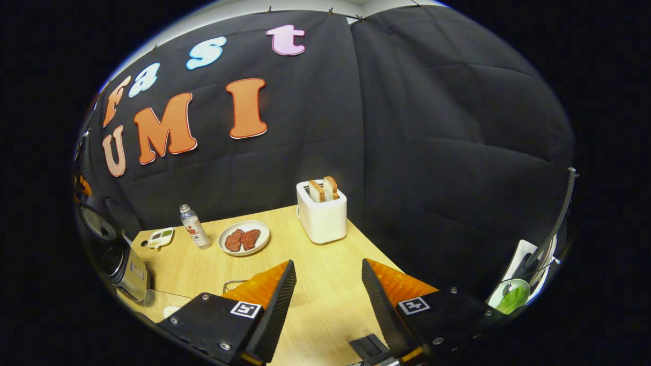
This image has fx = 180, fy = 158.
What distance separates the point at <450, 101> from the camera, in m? Around 0.411 m
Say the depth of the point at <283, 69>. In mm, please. Around 587 mm
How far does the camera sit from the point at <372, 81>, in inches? Around 27.0 in
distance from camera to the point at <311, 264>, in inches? Around 16.4 in
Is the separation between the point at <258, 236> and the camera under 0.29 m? No
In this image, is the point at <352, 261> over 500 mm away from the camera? No
